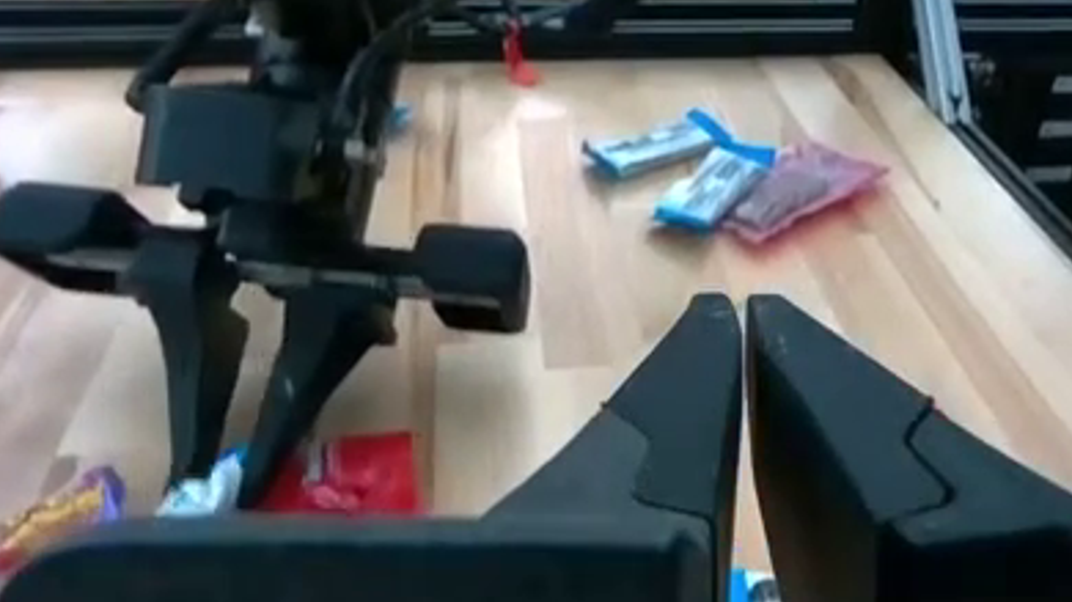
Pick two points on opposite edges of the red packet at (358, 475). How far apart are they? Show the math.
Physical size: about 4.7 cm
Edge pixels: (277, 480), (414, 472)
Size in the image = sqrt((414 - 277)^2 + (480 - 472)^2) = 137 px
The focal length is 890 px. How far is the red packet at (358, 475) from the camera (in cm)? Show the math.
Depth = focal length * physical size / size in the image = 890 * 4.7 / 137 = 30.5 cm
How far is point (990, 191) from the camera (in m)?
0.52
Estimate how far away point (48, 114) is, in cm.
51.1
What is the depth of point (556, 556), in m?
0.04
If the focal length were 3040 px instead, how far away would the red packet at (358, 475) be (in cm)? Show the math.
Depth = focal length * physical size / size in the image = 3040 * 4.7 / 137 = 104.3 cm
